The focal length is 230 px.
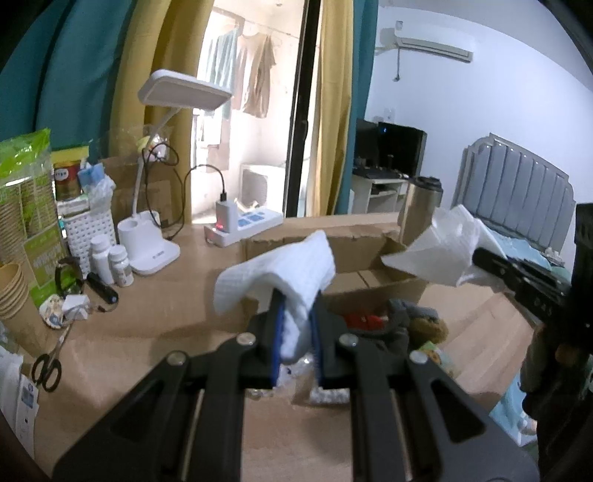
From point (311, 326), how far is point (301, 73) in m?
1.39

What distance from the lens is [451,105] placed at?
1496 mm

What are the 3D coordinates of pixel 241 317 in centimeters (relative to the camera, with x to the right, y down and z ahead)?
(-7.1, 10.3, 28.1)

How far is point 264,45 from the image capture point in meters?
1.27

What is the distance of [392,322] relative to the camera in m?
0.24

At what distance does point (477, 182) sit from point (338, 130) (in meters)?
1.57

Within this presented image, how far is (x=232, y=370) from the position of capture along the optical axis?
0.205 ft

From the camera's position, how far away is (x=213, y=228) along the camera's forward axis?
0.45 meters

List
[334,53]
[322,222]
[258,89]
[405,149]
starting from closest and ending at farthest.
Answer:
1. [322,222]
2. [334,53]
3. [258,89]
4. [405,149]

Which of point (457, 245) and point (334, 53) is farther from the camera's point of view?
point (334, 53)

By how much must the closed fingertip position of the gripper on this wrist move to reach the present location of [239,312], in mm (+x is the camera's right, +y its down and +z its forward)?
(-75, 63, 158)

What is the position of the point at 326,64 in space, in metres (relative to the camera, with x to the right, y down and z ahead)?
(0.152, -0.843, 0.850)

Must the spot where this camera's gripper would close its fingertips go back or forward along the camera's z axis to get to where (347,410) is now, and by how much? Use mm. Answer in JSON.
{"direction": "forward", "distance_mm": 43}

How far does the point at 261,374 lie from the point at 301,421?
0.16 m

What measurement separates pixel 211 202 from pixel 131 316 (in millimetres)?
2436

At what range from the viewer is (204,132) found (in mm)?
2174

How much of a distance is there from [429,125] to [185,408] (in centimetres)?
240.4

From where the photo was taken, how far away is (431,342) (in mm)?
222

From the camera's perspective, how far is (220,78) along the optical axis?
1235 mm

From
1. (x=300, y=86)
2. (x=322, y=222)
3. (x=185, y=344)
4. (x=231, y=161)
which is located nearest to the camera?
(x=185, y=344)

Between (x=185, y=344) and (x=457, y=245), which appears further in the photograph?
(x=185, y=344)

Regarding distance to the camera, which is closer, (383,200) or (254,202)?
(383,200)

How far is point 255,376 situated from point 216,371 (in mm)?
13

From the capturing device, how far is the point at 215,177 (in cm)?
240.4

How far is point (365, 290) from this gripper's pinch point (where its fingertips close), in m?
0.14

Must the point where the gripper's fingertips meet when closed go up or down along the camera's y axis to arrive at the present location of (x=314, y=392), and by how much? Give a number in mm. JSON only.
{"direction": "down", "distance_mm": 107}

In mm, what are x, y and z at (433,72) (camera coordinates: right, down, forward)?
(1349, -1630, 1454)
